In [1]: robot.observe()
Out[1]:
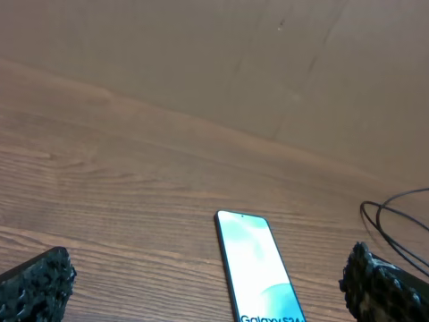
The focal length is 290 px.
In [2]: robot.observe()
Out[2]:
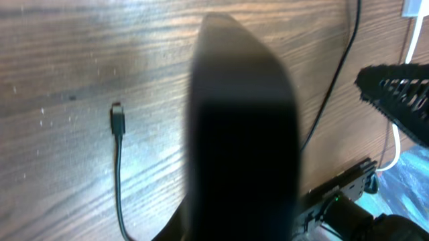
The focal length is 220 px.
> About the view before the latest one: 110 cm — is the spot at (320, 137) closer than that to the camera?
yep
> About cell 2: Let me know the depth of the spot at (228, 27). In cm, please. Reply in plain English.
Roughly 21.7 cm from the viewpoint.
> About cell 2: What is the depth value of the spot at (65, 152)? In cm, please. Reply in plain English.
Close to 19.4 cm.
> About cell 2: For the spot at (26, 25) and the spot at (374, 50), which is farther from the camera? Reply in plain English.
The spot at (374, 50), by depth.
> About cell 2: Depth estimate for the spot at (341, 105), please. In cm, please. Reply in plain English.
Around 35.8 cm.
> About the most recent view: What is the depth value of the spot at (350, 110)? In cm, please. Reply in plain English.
That's 37.6 cm.
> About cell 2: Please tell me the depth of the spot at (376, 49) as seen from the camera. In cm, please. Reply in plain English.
Estimated at 34.5 cm.
